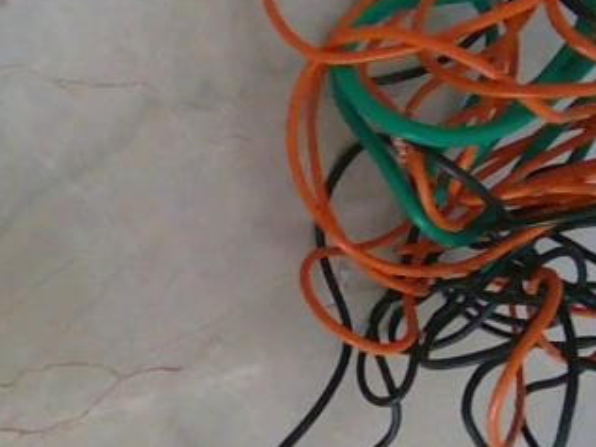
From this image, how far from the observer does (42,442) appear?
118mm

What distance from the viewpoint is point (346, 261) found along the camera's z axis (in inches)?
5.93

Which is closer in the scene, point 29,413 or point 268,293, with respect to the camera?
point 29,413

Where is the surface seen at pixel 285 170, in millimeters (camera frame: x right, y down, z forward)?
(-3, -10, 138)

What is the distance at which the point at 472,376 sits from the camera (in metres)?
0.162

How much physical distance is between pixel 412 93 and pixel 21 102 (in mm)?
78

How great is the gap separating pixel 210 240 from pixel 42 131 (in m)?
0.035

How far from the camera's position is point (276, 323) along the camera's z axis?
0.143 m

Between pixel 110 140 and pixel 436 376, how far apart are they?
9.5 centimetres

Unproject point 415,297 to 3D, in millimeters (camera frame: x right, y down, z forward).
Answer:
(23, 15, 151)

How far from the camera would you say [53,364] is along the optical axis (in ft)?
0.386

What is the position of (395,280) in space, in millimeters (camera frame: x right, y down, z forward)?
(18, 11, 144)

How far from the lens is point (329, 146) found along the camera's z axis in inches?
5.66

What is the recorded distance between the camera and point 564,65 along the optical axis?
140 mm

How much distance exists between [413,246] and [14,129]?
8.1cm

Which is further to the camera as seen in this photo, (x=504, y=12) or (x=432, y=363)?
(x=432, y=363)

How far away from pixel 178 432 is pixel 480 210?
0.068 meters

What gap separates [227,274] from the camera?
0.442 ft

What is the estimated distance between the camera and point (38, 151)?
0.366 ft

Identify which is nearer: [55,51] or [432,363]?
[55,51]
